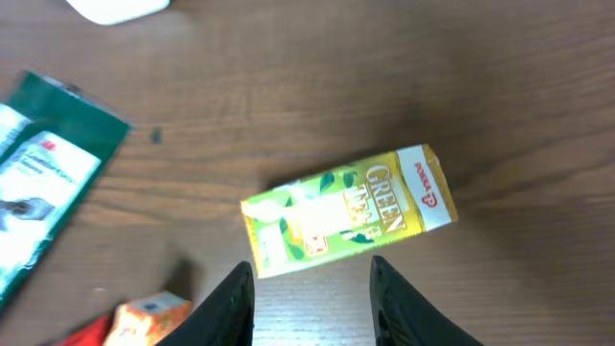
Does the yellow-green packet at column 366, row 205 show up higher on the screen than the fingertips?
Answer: yes
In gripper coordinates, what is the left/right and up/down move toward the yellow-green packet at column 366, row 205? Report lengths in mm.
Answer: right: 38 mm, down: 29 mm
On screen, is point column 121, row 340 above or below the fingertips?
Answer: below
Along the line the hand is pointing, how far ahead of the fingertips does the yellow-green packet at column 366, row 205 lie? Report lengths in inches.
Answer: 3.8 in
